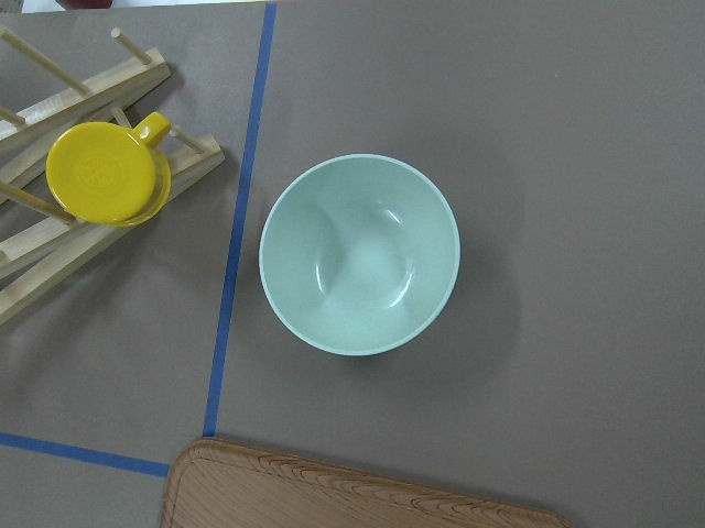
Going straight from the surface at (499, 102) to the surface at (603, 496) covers 29 cm.
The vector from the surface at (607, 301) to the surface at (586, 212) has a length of 6 cm.
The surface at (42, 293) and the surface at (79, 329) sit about 5 cm from each other.
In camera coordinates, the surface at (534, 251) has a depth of 37 cm.
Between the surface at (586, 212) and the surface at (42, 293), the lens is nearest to the surface at (586, 212).
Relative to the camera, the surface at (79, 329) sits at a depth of 43 cm.
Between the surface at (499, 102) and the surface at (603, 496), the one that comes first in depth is the surface at (603, 496).
